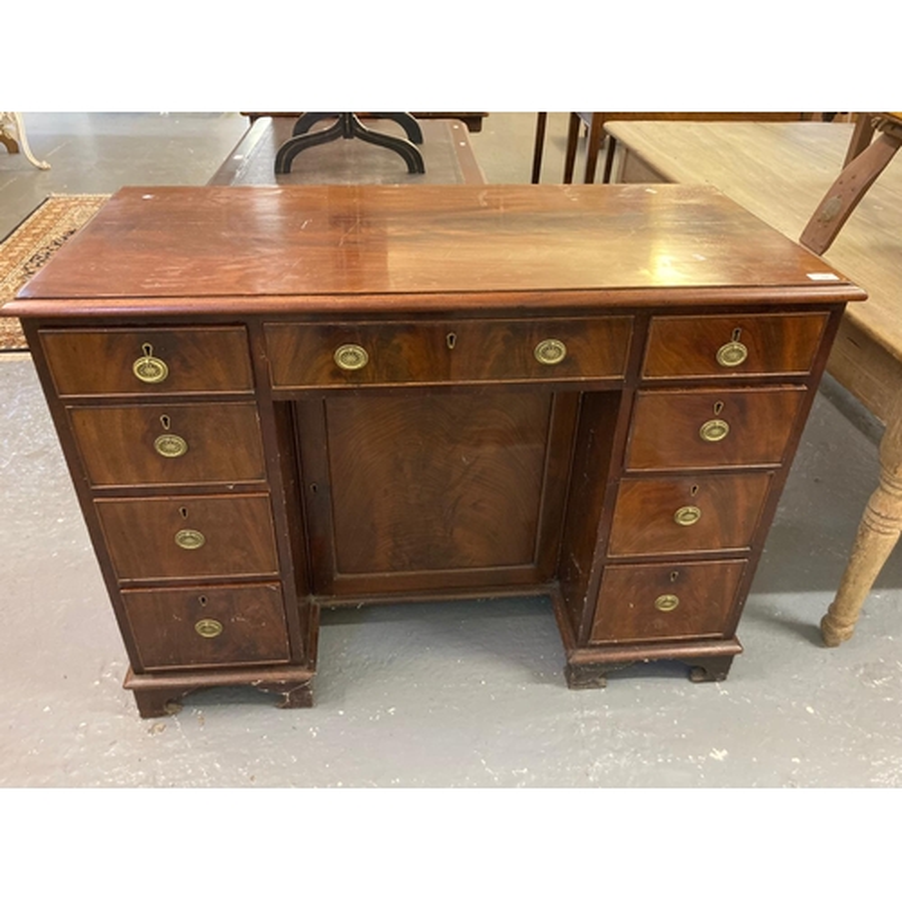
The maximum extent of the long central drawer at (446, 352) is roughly 0.52 metres.
